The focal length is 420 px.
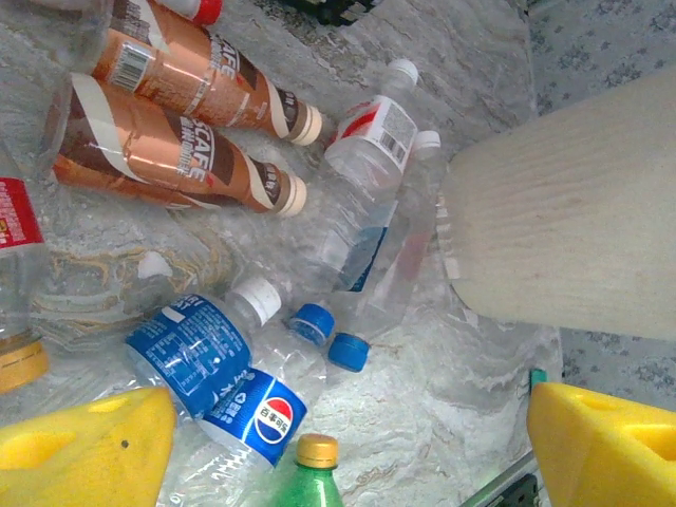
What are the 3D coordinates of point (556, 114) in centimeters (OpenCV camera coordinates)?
(20.0, -13.1, 38.5)

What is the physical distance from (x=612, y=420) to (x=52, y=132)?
0.242m

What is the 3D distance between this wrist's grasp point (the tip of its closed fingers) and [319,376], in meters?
0.201

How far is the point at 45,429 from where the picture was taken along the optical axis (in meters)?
0.071

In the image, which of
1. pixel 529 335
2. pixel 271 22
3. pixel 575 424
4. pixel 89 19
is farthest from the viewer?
pixel 529 335

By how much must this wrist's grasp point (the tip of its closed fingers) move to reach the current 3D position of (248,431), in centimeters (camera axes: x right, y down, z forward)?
(-5.7, 7.0, 15.2)

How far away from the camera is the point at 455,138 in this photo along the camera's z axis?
1.646 feet

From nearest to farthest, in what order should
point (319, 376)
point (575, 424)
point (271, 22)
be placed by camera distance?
point (575, 424)
point (319, 376)
point (271, 22)

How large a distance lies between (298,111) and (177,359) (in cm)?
19.5

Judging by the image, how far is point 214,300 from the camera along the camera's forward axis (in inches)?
9.74

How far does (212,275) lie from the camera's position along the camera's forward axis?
296 millimetres

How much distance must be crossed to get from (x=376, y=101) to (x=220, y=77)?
0.449 ft

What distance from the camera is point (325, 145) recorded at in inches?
14.69

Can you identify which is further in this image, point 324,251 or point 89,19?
point 324,251

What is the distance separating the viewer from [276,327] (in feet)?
1.023

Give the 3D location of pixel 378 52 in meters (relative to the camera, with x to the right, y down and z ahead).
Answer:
(0.036, -0.208, 0.424)

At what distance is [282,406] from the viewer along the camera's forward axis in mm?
260

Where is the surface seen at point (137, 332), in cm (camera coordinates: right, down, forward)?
(-11.4, 4.3, 22.9)

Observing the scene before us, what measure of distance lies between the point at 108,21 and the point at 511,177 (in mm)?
338

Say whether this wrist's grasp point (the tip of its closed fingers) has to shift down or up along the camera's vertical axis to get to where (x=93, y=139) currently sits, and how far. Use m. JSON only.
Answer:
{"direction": "up", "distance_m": 0.090}

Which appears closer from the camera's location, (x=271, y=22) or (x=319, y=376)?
(x=319, y=376)

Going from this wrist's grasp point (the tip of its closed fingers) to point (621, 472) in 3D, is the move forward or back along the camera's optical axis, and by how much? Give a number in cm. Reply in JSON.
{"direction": "back", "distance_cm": 3.0}

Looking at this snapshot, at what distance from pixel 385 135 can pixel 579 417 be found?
0.939 feet

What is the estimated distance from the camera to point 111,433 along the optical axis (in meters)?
0.071

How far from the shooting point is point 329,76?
0.379 m

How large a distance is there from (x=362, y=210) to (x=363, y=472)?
0.771 ft

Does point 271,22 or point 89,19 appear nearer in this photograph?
point 89,19
